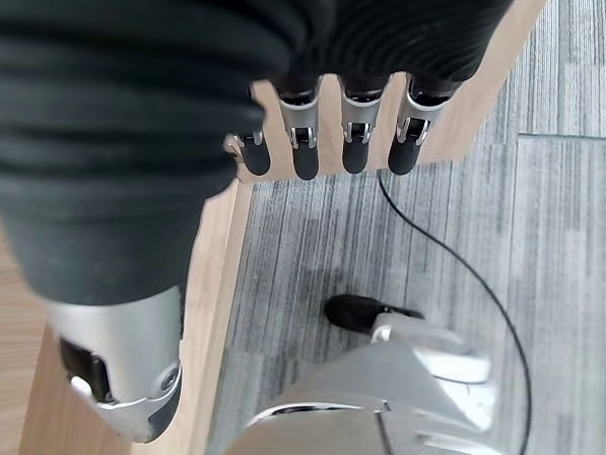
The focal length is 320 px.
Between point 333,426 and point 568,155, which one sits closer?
point 333,426

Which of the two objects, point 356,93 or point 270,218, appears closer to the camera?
point 356,93

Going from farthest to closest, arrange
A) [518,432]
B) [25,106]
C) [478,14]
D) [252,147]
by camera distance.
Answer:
[518,432], [252,147], [478,14], [25,106]

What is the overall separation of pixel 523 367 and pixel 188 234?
619 mm

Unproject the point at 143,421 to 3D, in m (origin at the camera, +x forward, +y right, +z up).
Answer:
(0.079, -0.041, -0.050)

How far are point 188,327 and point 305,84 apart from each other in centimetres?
50.3

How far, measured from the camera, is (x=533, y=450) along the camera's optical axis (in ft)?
1.58

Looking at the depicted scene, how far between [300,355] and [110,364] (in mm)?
533

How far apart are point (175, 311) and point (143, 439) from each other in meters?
0.05

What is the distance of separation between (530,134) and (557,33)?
203mm

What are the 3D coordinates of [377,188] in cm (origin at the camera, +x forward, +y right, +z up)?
(60.0, 13.7, 7.2)

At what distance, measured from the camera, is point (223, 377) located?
0.56 meters

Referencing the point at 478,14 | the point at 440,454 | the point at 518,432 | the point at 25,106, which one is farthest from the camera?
the point at 518,432

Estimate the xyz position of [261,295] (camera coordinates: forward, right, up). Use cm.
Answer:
(58.8, -7.8, -12.6)

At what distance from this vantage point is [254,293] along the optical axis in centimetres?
59.0

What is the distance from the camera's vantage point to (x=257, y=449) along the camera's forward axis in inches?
4.57

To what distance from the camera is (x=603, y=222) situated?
532 millimetres

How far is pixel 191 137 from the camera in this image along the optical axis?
0.06 meters

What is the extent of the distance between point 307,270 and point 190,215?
53.4cm

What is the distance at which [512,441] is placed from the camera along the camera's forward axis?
487mm

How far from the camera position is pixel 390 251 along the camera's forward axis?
1.886 ft

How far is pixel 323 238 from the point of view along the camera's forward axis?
59.6 centimetres
